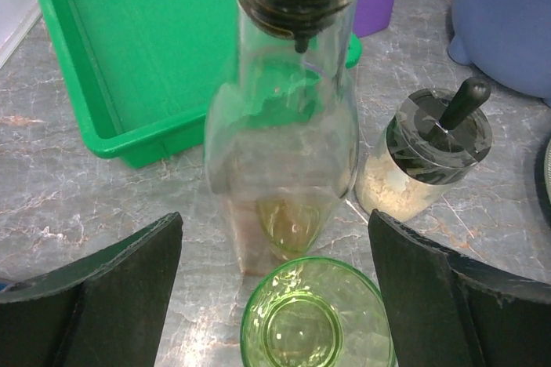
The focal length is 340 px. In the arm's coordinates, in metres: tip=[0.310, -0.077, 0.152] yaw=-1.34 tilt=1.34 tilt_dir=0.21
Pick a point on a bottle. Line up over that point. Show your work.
Bottle: pixel (280, 145)
Where the gripper would land: (275, 223)
Offset right in the picture: about -0.002 m
Offset up in the picture: about 0.006 m
Picture right, in the arm's axes = (cos(yaw), sin(yaw)) = (cos(-1.34), sin(-1.34)) = (0.229, -0.973)
Picture up, in the arm's axes = (-sin(yaw), cos(yaw)) = (0.973, 0.229)
Move = offset right * picture right + offset up * picture up = -0.002 * (0.229, -0.973) + 0.006 * (0.973, 0.229) = (0.005, 0.003) m
Goal = tip + move = (0.310, -0.077) + (0.005, 0.003) = (0.315, -0.074) m
Length of the move = sqrt(0.005^2 + 0.003^2) = 0.006 m
Lined up to begin with (within 0.02 m)? 0.006 < 0.02, so yes
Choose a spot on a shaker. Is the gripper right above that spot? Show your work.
Shaker: pixel (435, 141)
Where the gripper would land: (275, 223)
Offset right in the picture: about 0.099 m
Offset up in the picture: about 0.064 m
Picture right, in the arm's axes = (cos(yaw), sin(yaw)) = (cos(-1.34), sin(-1.34)) = (0.229, -0.973)
Picture up, in the arm's axes = (-sin(yaw), cos(yaw)) = (0.973, 0.229)
Move = offset right * picture right + offset up * picture up = 0.099 * (0.229, -0.973) + 0.064 * (0.973, 0.229) = (0.085, -0.082) m
Goal = tip + move = (0.310, -0.077) + (0.085, -0.082) = (0.395, -0.159) m
Length of the move = sqrt(0.085^2 + (-0.082)^2) = 0.118 m
Lined up (within 0.02 m)? 0.118 >= 0.02, so no
